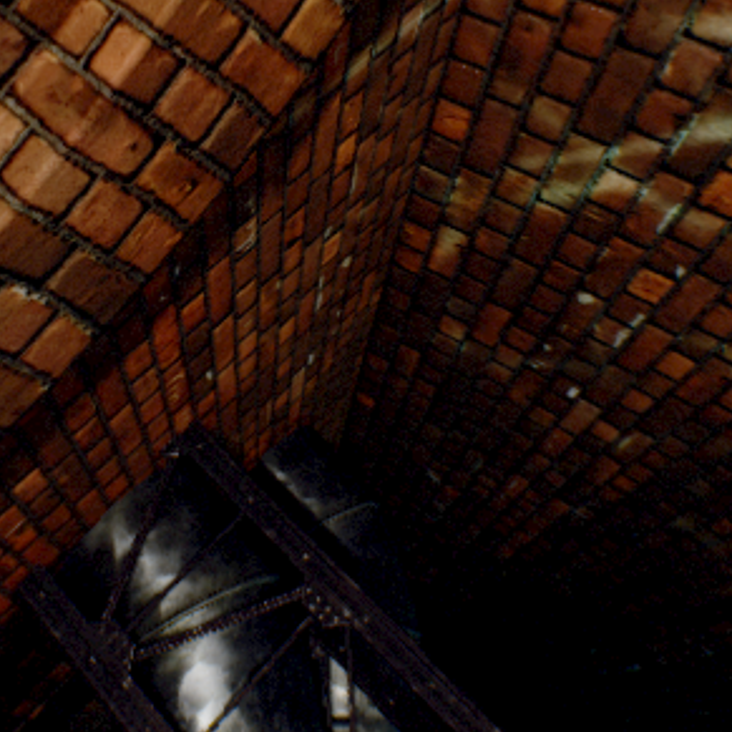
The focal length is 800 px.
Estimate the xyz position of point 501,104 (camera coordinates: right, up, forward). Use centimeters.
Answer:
(36, 72, 220)

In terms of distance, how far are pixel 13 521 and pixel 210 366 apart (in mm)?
676

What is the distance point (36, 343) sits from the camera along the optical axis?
1.23m

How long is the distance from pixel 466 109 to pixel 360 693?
2273mm

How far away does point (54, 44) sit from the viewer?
0.99 meters

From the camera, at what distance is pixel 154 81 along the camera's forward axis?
103cm

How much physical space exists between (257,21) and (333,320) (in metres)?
1.98

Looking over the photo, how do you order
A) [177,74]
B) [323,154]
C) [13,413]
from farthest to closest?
[323,154] → [13,413] → [177,74]

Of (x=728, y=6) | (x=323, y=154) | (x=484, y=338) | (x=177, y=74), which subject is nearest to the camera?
(x=177, y=74)

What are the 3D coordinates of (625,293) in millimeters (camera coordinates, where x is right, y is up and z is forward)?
(777, 248, 2637)

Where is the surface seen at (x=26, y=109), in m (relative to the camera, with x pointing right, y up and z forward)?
(-0.46, 0.35, 1.00)

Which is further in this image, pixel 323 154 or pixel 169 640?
pixel 169 640

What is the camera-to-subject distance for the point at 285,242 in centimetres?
215

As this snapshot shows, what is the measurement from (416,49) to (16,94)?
1.21 meters

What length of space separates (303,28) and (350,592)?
169cm

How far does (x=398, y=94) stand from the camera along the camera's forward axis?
6.78ft

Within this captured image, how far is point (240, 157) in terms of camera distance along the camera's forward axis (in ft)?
4.34

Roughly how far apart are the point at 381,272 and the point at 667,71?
1.43 meters

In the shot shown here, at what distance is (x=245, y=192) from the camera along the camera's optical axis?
1.75m

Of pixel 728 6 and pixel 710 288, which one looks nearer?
pixel 728 6

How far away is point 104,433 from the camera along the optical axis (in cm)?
206

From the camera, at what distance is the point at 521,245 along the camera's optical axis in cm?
267

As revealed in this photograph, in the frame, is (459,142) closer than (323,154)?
No
